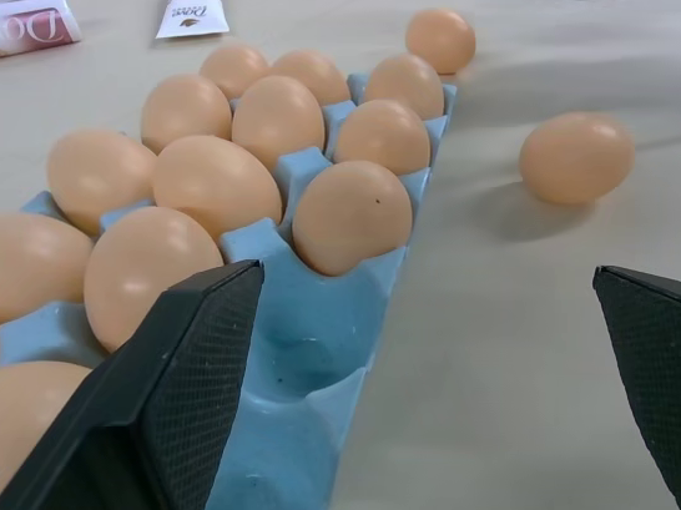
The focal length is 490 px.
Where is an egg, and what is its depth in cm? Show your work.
Location: (352, 218)
Opposite edges: (294, 241), (404, 188)
Size in pixels = √((404 - 294)² + (241 - 188)²) = 122 px
Physical size ≈ 4.4 cm
Distance = focal length · physical size / size in pixels = 490 · 4.4 / 122 = 17.7 cm
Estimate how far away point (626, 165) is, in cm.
20.6
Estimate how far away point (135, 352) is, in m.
0.064
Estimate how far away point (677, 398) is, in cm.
7.4
